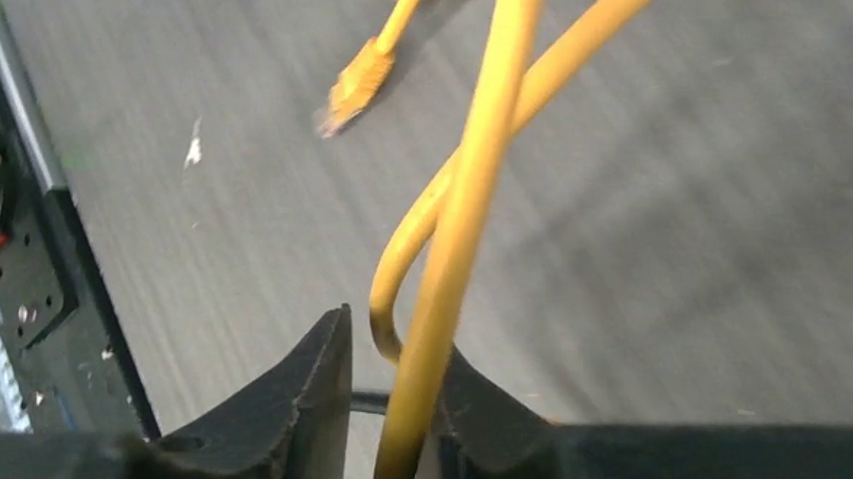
[request] How far does the camera sit from the yellow plug at (358, 83) (cm)?
[reply] 23.3
[request] lateral delta fingertips to the yellow plug at (358, 83)
Measure in cm. Positive means right.
[reply] -0.8
